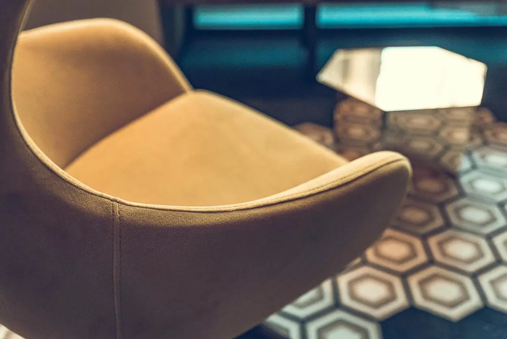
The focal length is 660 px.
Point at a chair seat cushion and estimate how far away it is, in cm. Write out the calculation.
Location: (201, 156)
Edge pixels: (67, 168), (345, 160)
Size in the image = √((345 - 67)² + (168 - 160)²) = 278 px
True size ≈ 54.9 cm
Depth = focal length · true size / size in the image = 660 · 54.9 / 278 = 130.3 cm
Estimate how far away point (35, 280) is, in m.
0.943
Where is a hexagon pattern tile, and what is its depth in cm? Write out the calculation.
Location: (445, 293)
Edge pixels: (407, 280), (482, 306)
Size in the image = √((482 - 407)² + (306 - 280)²) = 79 px
True size ≈ 18.2 cm
Depth = focal length · true size / size in the image = 660 · 18.2 / 79 = 152.1 cm
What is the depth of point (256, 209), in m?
0.993
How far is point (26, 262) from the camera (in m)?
0.935
